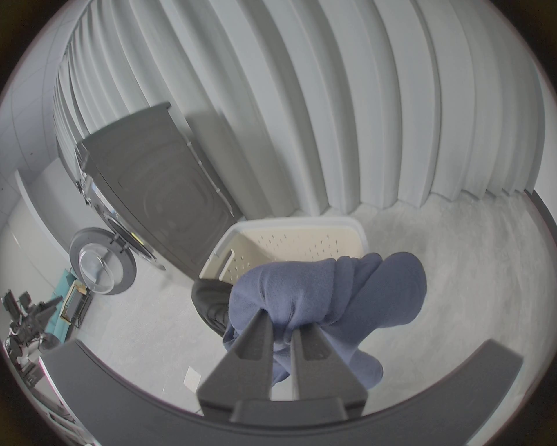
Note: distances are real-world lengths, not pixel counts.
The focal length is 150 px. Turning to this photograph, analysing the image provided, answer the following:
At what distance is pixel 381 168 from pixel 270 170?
54.9cm

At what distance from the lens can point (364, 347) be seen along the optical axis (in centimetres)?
36.1

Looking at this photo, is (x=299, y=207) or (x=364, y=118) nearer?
(x=364, y=118)

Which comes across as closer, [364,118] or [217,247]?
[217,247]

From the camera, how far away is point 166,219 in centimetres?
46.4

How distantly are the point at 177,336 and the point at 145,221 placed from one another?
66.3 centimetres

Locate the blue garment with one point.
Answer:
[325, 292]

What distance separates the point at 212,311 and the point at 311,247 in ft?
1.007

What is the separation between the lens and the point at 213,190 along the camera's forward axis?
68.7cm

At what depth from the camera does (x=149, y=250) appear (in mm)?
465

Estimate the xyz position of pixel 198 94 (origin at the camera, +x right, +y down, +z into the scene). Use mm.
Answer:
(-398, -633, 544)

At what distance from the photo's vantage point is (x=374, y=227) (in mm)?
692

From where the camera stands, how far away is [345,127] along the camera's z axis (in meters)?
0.523

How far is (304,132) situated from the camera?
593 mm

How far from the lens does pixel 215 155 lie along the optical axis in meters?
0.737

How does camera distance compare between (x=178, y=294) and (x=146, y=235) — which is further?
(x=178, y=294)

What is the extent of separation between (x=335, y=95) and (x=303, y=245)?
0.560 metres

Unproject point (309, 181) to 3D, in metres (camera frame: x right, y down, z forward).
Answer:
(0.155, -0.207, 0.733)
